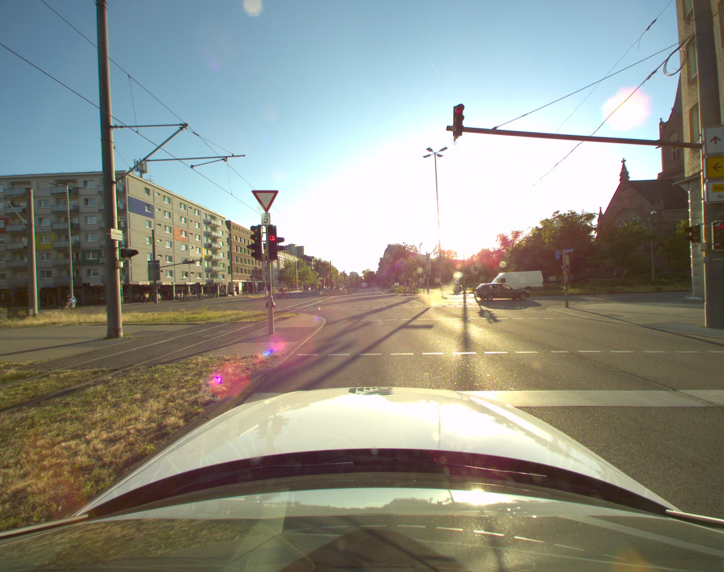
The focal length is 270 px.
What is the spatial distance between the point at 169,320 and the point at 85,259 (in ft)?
155

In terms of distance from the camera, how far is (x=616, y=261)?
44173mm

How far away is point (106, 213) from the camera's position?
29.2 ft

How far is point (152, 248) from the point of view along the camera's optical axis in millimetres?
47869

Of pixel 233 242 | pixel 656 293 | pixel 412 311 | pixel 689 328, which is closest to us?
pixel 689 328

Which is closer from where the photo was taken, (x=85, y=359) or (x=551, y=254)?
(x=85, y=359)

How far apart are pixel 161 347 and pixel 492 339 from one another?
8.97 meters

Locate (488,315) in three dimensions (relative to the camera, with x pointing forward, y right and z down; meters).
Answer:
(12.78, 5.72, 1.46)

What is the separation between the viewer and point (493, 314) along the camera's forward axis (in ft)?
44.3

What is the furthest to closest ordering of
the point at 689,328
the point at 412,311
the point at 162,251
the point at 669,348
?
the point at 162,251 → the point at 412,311 → the point at 689,328 → the point at 669,348

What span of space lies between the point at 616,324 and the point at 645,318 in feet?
6.63

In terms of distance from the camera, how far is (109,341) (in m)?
8.38

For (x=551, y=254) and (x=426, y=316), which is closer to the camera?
(x=426, y=316)

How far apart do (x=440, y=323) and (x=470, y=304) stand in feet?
32.7

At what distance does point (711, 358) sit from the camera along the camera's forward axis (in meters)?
5.37

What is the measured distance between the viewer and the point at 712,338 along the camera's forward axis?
722 centimetres

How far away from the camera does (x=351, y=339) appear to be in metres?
7.64

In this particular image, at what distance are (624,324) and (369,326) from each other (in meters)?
9.43

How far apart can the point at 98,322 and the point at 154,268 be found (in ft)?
122

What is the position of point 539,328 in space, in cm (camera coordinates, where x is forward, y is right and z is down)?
(902, 575, 146)

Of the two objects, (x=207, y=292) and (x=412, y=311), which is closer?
(x=412, y=311)

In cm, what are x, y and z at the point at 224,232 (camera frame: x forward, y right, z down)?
(7223, -3791, -1373)

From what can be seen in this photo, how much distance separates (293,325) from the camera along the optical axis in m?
10.7
